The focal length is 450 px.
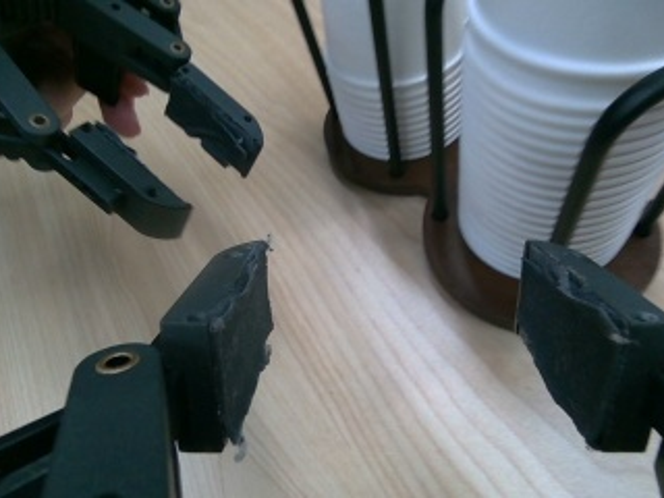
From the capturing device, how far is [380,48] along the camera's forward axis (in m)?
0.18

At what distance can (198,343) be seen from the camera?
6.8cm

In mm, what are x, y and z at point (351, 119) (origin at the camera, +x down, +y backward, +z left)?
(-70, -243, -11)

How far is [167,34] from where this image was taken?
0.598 feet

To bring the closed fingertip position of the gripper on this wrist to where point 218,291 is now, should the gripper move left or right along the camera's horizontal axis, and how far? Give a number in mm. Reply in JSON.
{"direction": "left", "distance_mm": 35}

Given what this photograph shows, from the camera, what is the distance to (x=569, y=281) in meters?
0.08

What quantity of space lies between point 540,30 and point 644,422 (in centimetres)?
9.7

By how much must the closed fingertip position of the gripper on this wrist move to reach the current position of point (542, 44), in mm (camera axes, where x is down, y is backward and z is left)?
(-61, -4, -40)

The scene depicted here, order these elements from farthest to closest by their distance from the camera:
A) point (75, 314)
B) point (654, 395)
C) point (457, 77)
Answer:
point (75, 314) > point (457, 77) > point (654, 395)

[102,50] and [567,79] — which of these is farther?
[102,50]

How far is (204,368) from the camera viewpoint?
0.07m

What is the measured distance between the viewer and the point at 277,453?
0.622ft

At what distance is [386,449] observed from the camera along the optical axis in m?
0.18

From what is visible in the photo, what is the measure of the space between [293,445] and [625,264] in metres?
0.16

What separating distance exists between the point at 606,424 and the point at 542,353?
2.0 centimetres

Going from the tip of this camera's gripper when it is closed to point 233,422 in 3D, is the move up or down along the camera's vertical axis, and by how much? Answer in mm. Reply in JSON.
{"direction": "down", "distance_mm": 22}

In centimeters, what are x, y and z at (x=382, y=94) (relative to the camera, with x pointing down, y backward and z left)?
(-6.9, -20.0, -2.3)

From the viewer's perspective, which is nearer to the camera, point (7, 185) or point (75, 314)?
point (75, 314)

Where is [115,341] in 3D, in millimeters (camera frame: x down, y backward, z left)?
(48, -239, 112)

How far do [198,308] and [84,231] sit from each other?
0.26 metres

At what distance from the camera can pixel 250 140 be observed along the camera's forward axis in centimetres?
18.0

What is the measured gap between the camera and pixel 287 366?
0.21m

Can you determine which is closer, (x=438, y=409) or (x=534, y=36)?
(x=534, y=36)

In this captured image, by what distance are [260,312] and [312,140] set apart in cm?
21.8

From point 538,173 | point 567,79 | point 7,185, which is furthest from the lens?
point 7,185

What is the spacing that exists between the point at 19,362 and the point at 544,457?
0.850 ft

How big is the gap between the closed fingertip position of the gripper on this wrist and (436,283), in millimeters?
111
